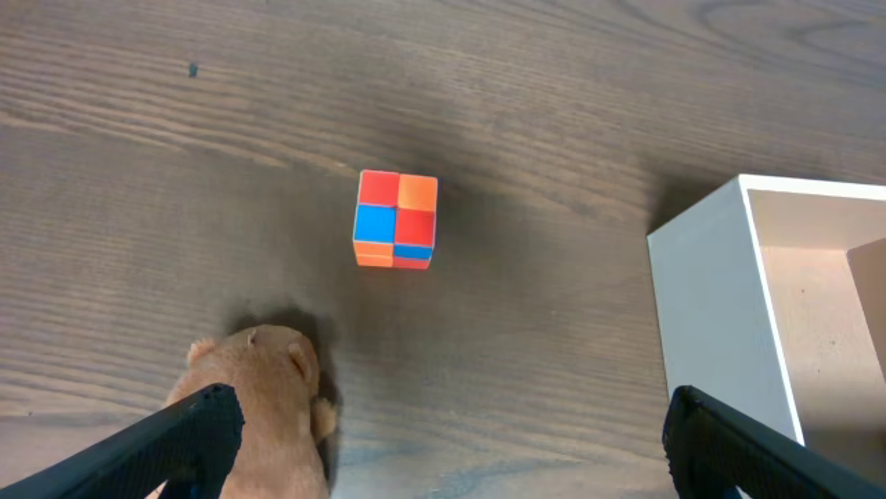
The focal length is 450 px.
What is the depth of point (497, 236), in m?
0.341
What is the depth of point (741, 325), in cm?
25.5
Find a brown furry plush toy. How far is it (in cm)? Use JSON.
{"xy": [259, 361], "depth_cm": 22.3}
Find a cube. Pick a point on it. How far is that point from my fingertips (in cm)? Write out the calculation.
Where the fingertips would meet: pixel (442, 409), depth ~ 9.5 cm
Cube: pixel (395, 216), depth ~ 28.0 cm
Ahead = object depth - fingertip depth = 28.0 - 9.5 = 18.5 cm
Right of the fingertips ~ -3.1 cm
Down from the fingertips ~ -5.5 cm
Straight-line distance = sqrt(ahead**2 + right**2 + down**2) = sqrt(18.5**2 + (-3.1)**2 + (-5.5)**2) = 19.5 cm
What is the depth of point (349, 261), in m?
0.319
